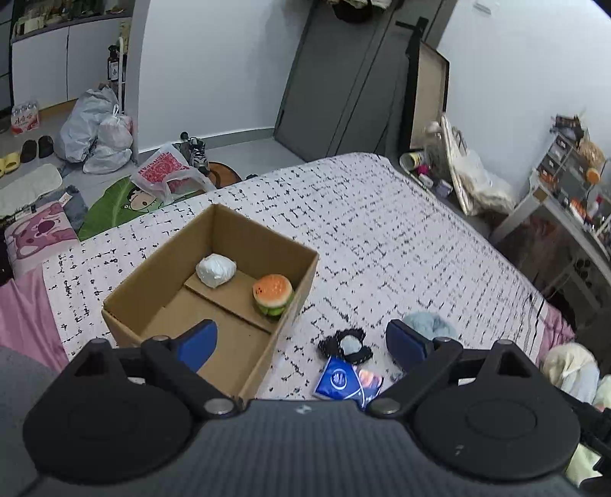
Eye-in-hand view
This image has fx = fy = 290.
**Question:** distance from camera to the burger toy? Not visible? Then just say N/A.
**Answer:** about 339 millimeters

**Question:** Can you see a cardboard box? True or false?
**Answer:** true

